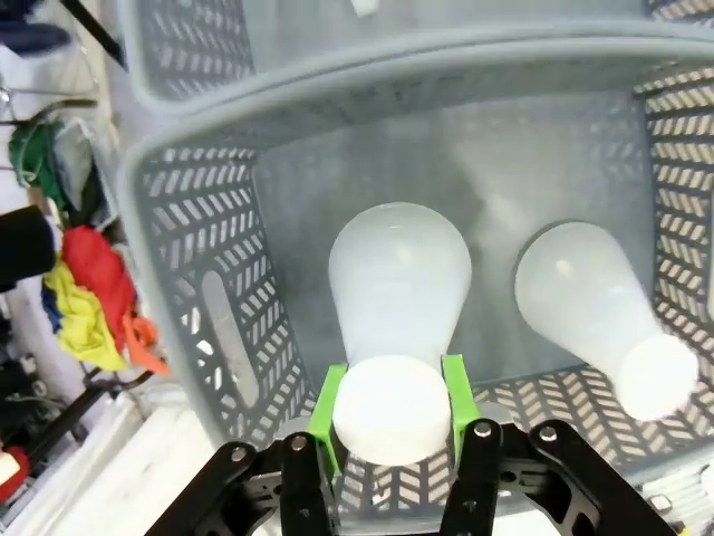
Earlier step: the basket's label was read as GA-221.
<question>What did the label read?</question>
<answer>GA-221</answer>
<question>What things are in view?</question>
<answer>Grey plastic baskets, two whitish bulb-shaped objects, a black gripper with green fingertips, and a pile of colourful cloth-like items.</answer>
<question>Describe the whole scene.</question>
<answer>A black gripper with green fingertips is at a whitish bulb-shaped object over a grey plastic basket. A second similar object lies in the basket to the right. Another grey basket is at the top, and colourful cloth-like items are piled on the left.</answer>
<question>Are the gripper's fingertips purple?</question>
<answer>No, they're bright green.</answer>
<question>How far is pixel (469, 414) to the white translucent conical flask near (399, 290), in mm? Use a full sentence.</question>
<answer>Between pixel (469, 414) and the white translucent conical flask near (399, 290), the distance is 71 mm.</answer>
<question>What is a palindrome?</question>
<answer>A palindrome is a word or phrase that reads the same forwards and backwards, such as "level".</answer>
